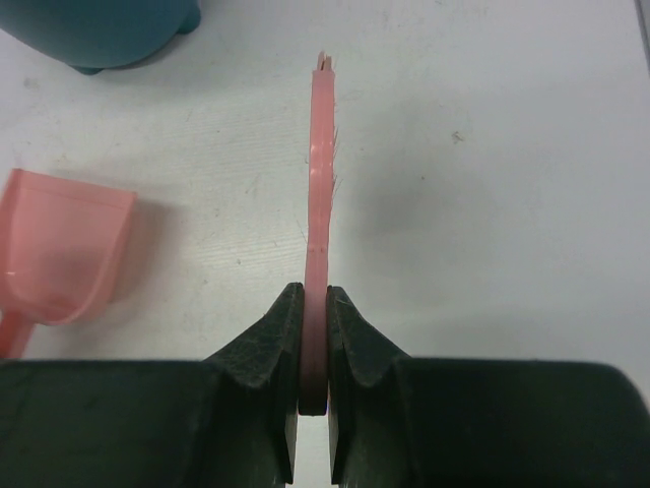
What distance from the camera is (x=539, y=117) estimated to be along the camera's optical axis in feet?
1.213

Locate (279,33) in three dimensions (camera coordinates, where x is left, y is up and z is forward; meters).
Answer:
(0.044, 0.212, 0.402)

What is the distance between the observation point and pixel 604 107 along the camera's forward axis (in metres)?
0.365

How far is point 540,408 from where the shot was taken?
0.105 ft

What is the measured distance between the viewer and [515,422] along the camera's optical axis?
3.1 centimetres

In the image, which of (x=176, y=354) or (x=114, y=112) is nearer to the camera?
(x=176, y=354)

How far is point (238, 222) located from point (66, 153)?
201 millimetres

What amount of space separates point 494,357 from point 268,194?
0.833 feet

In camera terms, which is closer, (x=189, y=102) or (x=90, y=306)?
(x=90, y=306)

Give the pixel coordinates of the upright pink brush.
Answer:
[320, 173]

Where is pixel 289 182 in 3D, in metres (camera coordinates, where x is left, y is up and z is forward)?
(0.032, 0.058, 0.385)

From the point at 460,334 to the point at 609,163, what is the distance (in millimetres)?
207

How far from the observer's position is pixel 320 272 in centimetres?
14.2

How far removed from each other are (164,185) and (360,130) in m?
0.201

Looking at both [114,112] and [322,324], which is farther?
[114,112]

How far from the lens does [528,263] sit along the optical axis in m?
0.357

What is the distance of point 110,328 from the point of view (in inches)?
15.24

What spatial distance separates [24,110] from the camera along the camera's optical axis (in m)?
0.421
